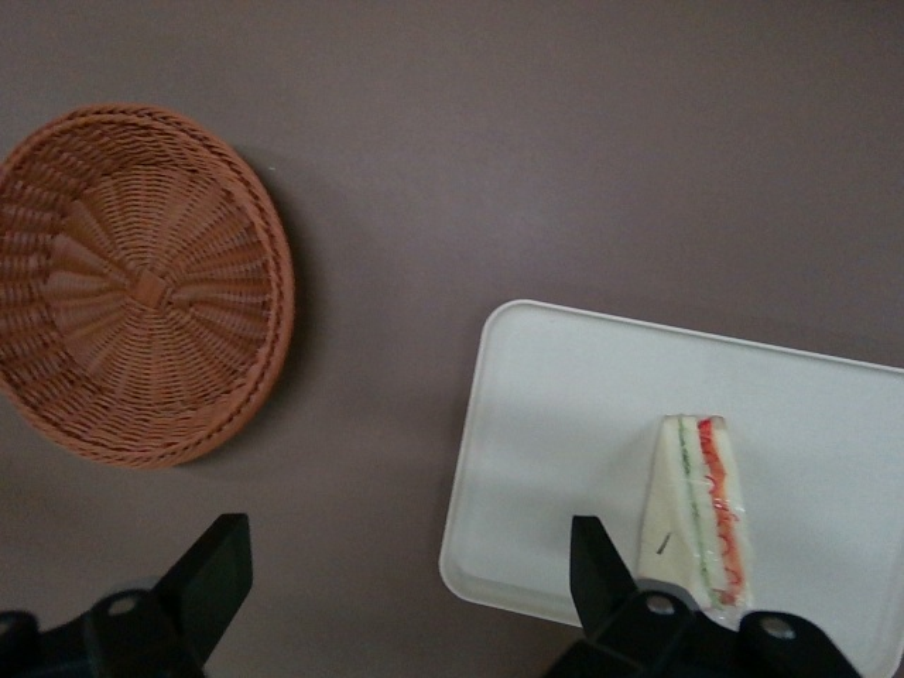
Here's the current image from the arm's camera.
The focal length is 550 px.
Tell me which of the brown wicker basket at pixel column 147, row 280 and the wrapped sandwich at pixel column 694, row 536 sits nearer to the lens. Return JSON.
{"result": "wrapped sandwich"}

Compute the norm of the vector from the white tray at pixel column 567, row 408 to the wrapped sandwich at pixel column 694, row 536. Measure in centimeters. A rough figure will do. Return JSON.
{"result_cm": 13}

